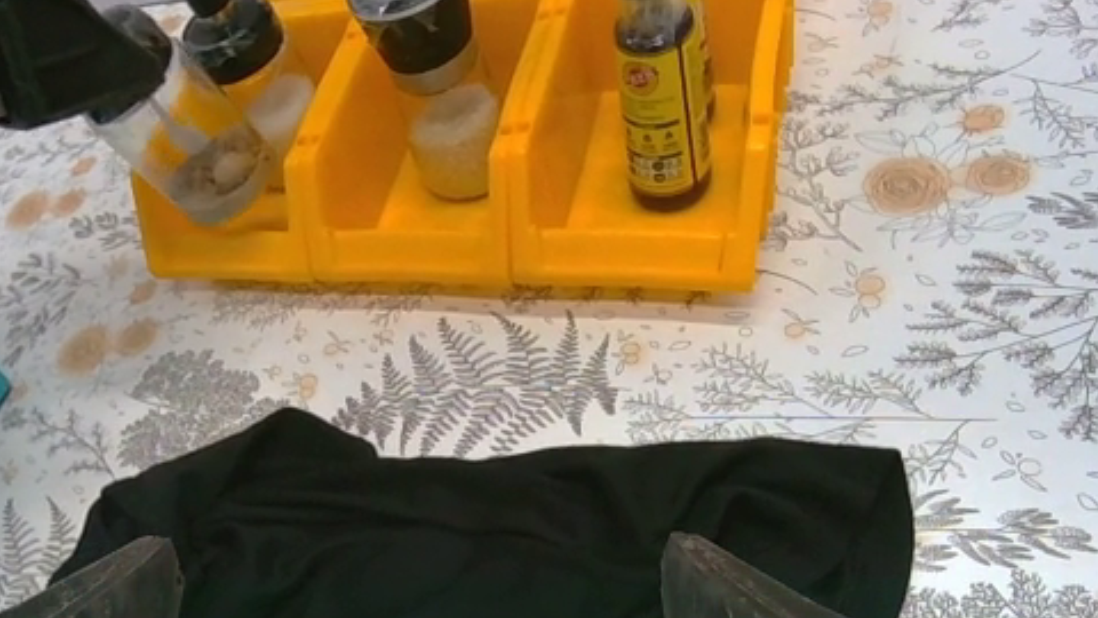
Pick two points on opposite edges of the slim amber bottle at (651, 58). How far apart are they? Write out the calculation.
Physical size ≈ 3.7 cm
Edge pixels: (619, 62), (699, 54)
Size in the image = √((699 − 619)² + (62 − 54)²) = 80 px
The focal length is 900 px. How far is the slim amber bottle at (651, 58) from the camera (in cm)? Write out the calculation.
Depth = focal length × physical size / size in the image = 900 × 3.7 / 80 = 41.6 cm
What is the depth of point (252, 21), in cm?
51.7
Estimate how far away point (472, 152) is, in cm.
51.4
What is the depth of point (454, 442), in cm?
46.4
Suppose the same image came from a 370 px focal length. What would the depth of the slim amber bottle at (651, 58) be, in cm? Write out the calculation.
Depth = focal length × physical size / size in the image = 370 × 3.7 / 80 = 17.1 cm
